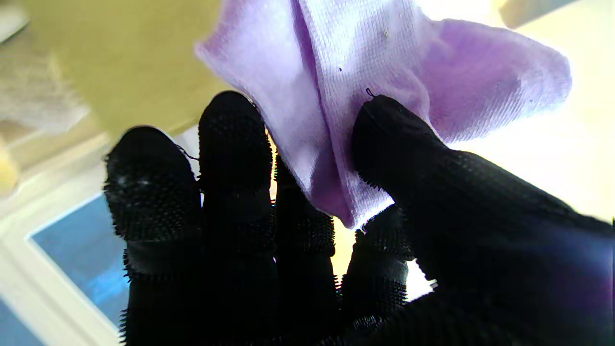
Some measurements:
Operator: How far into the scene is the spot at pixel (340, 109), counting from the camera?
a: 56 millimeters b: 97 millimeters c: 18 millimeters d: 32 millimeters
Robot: b
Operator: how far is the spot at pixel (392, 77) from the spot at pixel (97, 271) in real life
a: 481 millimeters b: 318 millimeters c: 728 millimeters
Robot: a
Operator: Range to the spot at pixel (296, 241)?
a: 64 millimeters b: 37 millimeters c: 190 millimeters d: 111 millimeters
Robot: d
